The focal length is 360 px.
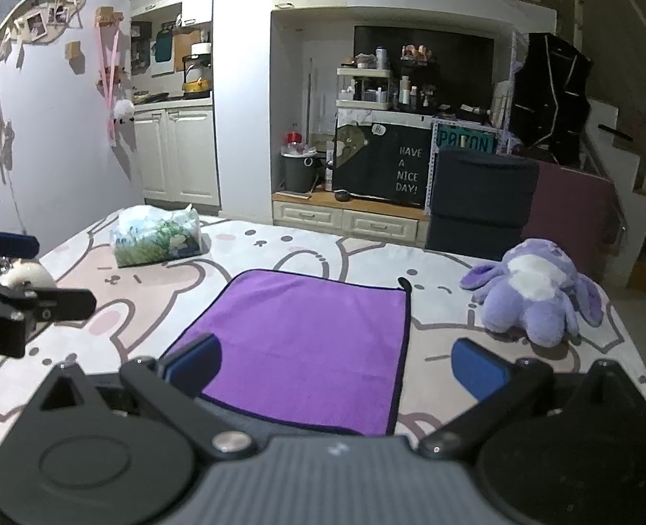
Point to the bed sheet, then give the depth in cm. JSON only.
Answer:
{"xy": [438, 363], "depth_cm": 43.4}

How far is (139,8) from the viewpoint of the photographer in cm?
204.2

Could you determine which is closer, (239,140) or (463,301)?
(463,301)

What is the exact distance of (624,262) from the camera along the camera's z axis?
1792mm

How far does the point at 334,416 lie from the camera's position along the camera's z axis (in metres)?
0.363

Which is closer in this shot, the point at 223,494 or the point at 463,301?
the point at 223,494

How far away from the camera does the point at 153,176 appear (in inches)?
105.89

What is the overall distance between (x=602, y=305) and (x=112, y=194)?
1.530 m

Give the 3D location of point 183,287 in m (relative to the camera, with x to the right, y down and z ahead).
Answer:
(-0.238, 0.042, 0.576)

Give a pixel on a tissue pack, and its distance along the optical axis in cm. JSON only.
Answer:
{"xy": [157, 236], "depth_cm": 61.5}

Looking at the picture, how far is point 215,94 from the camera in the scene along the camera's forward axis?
7.127ft

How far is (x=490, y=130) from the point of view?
1.817 m

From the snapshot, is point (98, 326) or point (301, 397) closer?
point (301, 397)

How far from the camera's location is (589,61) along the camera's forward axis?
4.282 ft

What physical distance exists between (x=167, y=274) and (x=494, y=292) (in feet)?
1.813

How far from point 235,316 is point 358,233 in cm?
188.8

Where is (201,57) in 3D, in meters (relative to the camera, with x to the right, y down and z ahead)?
(-0.913, -1.500, 2.200)

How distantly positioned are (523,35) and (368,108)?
1056 millimetres

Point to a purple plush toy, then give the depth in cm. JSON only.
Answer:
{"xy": [536, 291], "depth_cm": 45.0}

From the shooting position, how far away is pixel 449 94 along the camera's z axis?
6.903ft
